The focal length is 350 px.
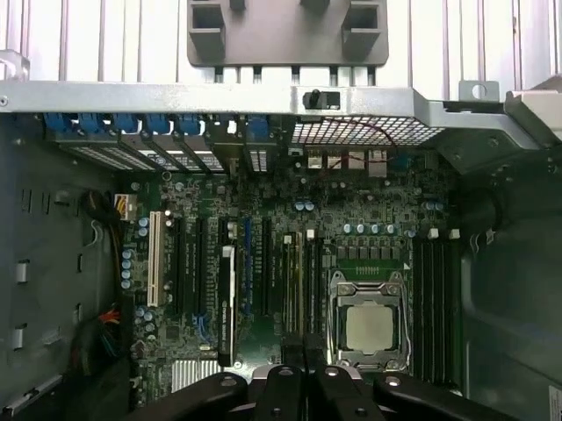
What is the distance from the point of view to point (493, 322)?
289mm

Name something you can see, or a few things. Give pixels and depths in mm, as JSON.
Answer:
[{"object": "CPU socket", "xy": [369, 326], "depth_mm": 321}]

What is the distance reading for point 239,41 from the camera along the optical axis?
0.354 metres

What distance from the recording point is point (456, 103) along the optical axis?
20.5 cm

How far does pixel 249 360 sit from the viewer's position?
0.323 metres

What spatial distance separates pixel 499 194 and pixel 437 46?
0.185 m

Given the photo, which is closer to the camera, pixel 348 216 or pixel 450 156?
pixel 450 156

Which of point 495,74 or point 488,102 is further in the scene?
point 495,74

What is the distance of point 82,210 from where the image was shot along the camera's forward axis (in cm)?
27.0

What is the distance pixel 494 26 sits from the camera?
370 mm

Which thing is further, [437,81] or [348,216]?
[437,81]

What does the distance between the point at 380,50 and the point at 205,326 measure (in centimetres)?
32.5

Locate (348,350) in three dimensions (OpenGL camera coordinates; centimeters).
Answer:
(6.3, -12.5, -32.0)

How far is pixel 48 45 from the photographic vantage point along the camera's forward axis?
35.3 centimetres

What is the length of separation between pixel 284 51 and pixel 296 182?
0.139 metres

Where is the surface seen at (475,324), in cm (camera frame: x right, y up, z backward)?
(17.9, -9.9, -31.4)

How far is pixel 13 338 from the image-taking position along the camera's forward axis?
199 mm

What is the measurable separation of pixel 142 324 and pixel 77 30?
30.6cm
